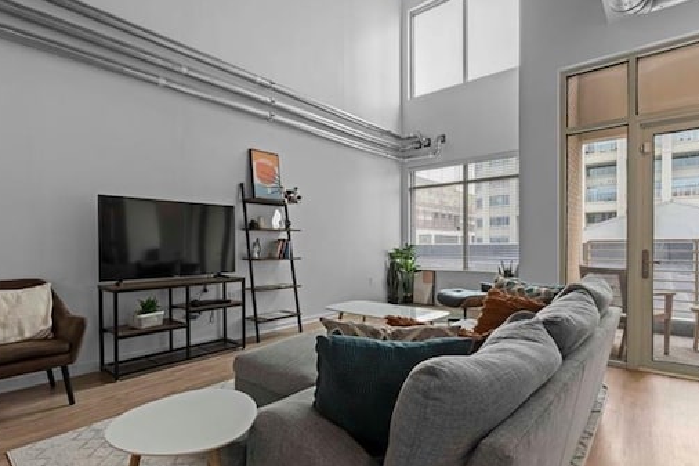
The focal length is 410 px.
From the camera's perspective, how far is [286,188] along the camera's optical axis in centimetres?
527

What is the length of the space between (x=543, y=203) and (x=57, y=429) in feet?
14.7

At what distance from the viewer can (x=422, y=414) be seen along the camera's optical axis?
3.30 ft

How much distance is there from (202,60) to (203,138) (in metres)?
0.82

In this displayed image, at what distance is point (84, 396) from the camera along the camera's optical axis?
120 inches

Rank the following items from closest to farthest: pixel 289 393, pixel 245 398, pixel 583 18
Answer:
pixel 245 398 → pixel 289 393 → pixel 583 18

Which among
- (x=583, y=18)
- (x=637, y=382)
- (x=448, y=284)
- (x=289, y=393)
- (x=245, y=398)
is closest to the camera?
(x=245, y=398)

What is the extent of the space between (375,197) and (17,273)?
15.4ft

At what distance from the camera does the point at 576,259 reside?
4.13m

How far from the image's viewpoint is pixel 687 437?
94.7 inches

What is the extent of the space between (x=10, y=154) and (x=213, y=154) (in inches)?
68.8

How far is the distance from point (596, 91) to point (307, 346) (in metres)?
3.74

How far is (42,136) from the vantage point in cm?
333

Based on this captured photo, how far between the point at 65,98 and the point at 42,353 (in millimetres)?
2081

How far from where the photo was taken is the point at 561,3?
4.19 meters

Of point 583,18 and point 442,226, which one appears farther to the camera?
point 442,226

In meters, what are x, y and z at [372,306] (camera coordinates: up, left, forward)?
(-0.79, -0.25, 4.42)

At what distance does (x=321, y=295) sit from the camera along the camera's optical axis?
576cm

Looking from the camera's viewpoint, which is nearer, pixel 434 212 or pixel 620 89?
pixel 620 89

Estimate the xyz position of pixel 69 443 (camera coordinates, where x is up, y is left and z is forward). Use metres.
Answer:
(-1.19, 1.58, 2.33)

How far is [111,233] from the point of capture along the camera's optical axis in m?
3.50

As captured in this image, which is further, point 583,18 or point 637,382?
point 583,18

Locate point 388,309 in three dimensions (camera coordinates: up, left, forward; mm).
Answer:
(-795, -415, 4262)
